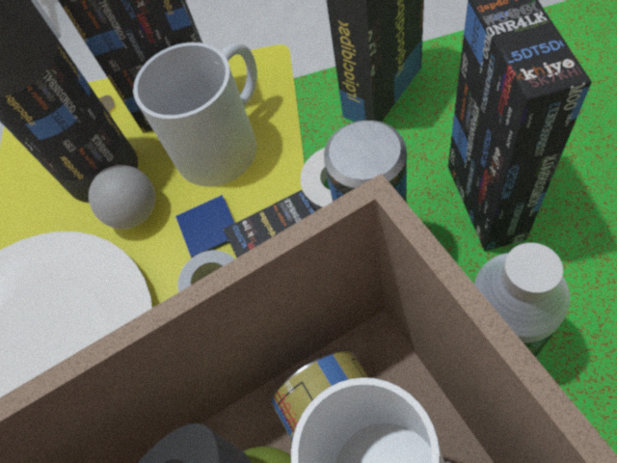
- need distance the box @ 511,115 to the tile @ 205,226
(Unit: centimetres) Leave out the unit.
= 27.7
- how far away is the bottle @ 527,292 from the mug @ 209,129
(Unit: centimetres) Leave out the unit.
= 27.6
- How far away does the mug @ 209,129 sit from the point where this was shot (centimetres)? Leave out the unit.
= 46.2
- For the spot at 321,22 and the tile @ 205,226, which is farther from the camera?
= spot at 321,22
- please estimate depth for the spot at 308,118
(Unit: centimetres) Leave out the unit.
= 55.1
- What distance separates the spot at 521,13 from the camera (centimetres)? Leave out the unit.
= 32.9
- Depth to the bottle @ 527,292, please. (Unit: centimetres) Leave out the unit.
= 31.3
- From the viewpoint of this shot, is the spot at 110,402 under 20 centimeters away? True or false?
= false
